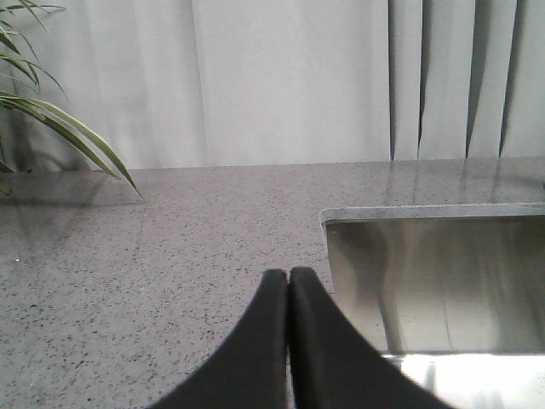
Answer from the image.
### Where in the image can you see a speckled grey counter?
(154, 256)

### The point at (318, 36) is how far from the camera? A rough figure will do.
approx. 59 cm

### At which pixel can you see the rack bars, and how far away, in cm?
rack bars not found

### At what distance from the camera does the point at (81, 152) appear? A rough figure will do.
approx. 67 cm

